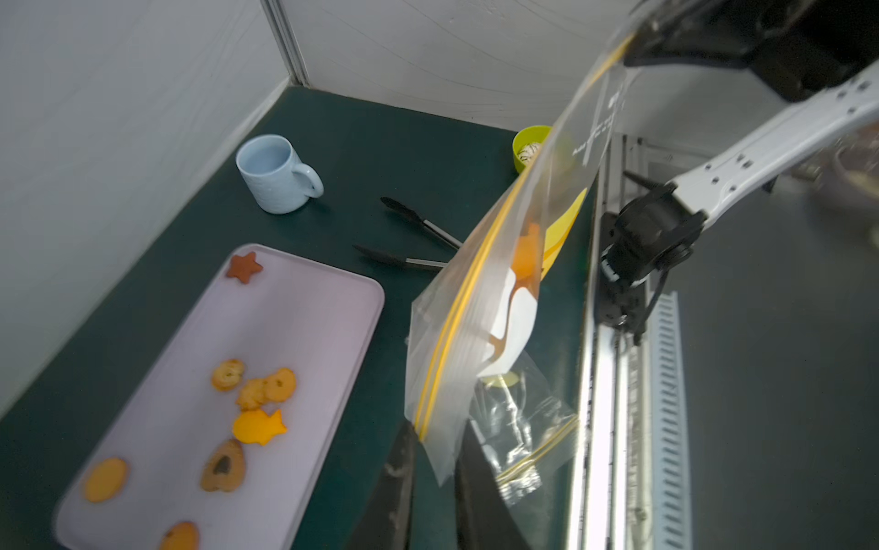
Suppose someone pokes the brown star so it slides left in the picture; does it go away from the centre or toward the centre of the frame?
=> away from the centre
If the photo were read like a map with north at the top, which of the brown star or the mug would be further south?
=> the brown star
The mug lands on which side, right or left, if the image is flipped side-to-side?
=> right
